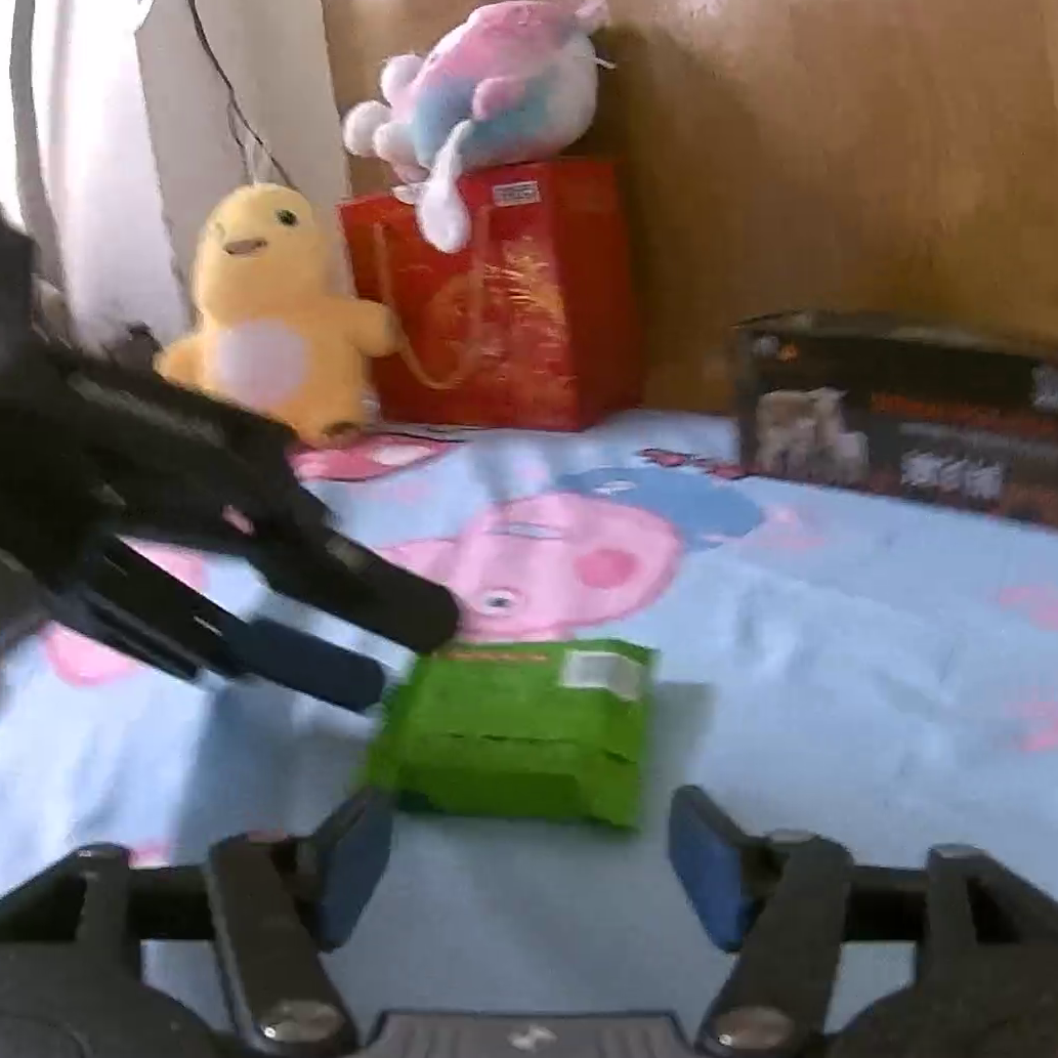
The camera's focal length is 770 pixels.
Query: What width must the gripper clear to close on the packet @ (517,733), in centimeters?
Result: 8 centimeters
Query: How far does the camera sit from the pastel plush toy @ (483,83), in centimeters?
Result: 40 centimeters
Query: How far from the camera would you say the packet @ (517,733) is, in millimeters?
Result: 207 millimeters
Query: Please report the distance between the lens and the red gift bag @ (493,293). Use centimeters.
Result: 51 centimeters
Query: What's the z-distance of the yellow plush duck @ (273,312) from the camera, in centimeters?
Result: 51 centimeters
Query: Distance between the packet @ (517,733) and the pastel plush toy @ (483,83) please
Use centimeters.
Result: 42 centimeters
